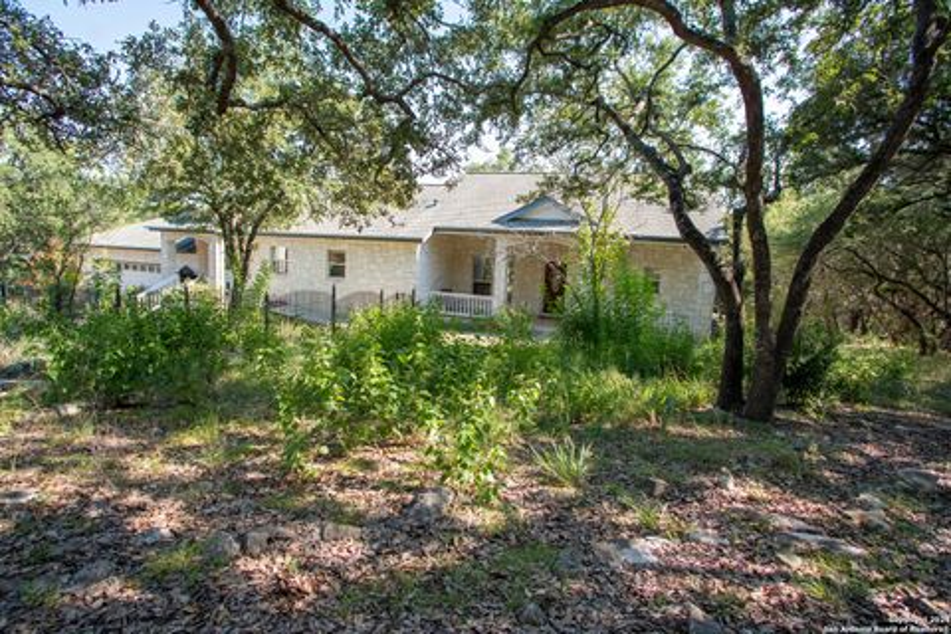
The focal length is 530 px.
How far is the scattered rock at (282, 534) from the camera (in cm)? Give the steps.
Edge pixels: (265, 535), (297, 533)
Physical size ≈ 17.1 cm
Size in pixels = sqrt((297 - 265)^2 + (535 - 533)^2) = 32 px
Distance from the camera = focal length * physical size / size in pixels = 530 * 17.1 / 32 = 283.2 cm
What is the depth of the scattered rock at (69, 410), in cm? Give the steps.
Edge pixels: (56, 410), (83, 409)
Physical size ≈ 25.5 cm
Size in pixels = sqrt((83 - 56)^2 + (410 - 409)^2) = 27 px
Distance from the camera = focal length * physical size / size in pixels = 530 * 25.5 / 27 = 500.6 cm
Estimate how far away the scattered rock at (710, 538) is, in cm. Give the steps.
Edge pixels: (686, 533), (729, 542)
Physical size ≈ 25.2 cm
Size in pixels = sqrt((729 - 686)^2 + (542 - 533)^2) = 44 px
Distance from the camera = focal length * physical size / size in pixels = 530 * 25.2 / 44 = 303.5 cm
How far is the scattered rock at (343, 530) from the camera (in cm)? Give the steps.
Edge pixels: (321, 531), (361, 531)
Physical size ≈ 22.3 cm
Size in pixels = 361 - 321 = 40 px
Distance from the camera = focal length * physical size / size in pixels = 530 * 22.3 / 40 = 295.5 cm
